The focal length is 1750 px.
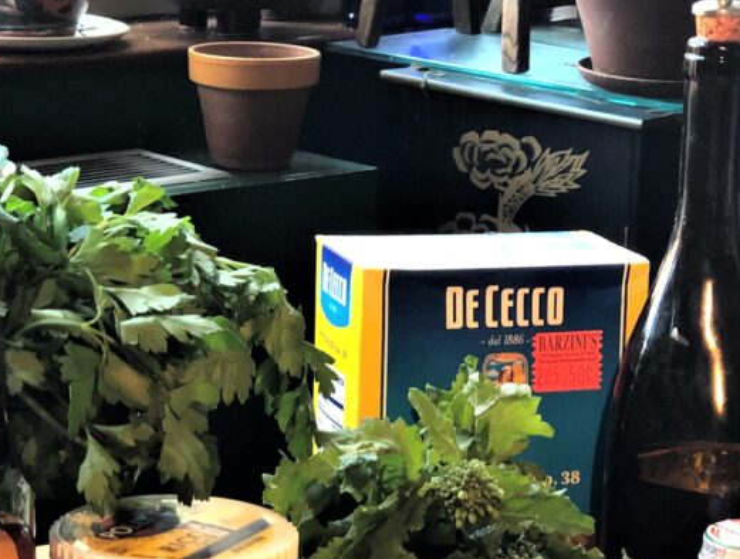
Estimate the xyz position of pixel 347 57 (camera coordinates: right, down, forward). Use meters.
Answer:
(-0.03, -0.34, 2.68)

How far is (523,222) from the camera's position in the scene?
243cm

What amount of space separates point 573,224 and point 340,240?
3.67ft

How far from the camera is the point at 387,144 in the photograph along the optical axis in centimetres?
265

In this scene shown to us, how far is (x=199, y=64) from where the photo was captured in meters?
2.26

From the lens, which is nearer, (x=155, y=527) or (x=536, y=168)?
(x=155, y=527)

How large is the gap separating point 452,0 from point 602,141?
637 mm

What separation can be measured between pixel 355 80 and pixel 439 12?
26 cm

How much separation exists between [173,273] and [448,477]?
0.17 m

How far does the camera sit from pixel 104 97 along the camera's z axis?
247cm

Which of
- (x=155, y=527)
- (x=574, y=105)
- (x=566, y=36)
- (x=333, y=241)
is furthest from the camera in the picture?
(x=566, y=36)

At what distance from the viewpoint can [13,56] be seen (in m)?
2.36

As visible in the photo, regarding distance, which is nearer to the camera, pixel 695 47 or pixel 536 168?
pixel 695 47

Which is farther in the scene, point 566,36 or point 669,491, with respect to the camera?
point 566,36

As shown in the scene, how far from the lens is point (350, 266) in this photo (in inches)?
47.5

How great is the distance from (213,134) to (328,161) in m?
0.19

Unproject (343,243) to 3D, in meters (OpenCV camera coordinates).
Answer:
(-0.02, -0.03, 1.25)

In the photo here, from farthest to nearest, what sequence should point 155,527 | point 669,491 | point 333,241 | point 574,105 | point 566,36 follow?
point 566,36 → point 574,105 → point 333,241 → point 669,491 → point 155,527

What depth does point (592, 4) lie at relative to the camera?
228cm

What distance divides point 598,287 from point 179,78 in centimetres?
142

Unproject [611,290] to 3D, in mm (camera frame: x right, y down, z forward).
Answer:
(168, 7, 1215)

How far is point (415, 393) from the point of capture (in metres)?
0.90

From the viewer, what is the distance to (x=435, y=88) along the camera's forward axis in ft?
8.16
